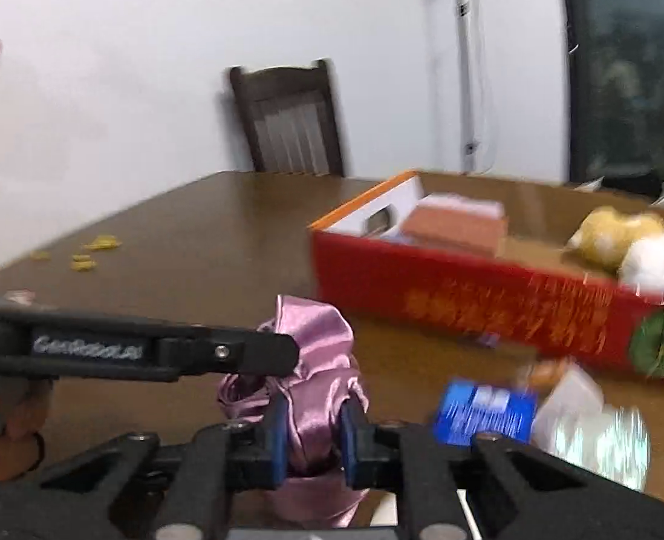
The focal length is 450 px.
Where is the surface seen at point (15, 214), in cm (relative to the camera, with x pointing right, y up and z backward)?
(-52.9, 10.2, -61.7)

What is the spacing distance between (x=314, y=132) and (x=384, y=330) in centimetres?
92.9

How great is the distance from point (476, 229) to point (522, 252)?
7.6 centimetres

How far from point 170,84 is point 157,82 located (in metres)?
0.03

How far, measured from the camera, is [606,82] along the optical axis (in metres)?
1.50

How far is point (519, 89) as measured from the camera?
1612mm

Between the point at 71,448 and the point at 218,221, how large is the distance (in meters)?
0.43

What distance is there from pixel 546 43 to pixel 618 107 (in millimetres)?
408

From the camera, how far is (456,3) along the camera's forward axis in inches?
57.54

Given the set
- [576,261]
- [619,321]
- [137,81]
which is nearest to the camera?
[619,321]

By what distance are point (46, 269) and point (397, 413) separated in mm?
542

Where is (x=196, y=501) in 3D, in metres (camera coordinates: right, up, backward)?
(-0.022, -0.037, -0.064)

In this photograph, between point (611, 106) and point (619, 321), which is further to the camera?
point (611, 106)

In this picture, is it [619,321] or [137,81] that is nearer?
[619,321]

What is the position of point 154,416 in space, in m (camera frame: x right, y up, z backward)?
(-0.119, -0.097, -0.275)

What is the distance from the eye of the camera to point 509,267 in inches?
10.97

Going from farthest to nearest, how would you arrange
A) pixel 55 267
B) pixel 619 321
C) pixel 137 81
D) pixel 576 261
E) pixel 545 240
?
pixel 137 81 > pixel 55 267 > pixel 545 240 > pixel 576 261 > pixel 619 321

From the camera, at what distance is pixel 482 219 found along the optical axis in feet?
1.41

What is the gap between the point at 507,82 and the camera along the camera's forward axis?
162.1 centimetres

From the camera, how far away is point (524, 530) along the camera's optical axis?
0.173 feet

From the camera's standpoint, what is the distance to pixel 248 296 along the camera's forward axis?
1.379ft

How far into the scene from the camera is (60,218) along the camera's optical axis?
0.69 m

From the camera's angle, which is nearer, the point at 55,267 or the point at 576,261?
the point at 576,261
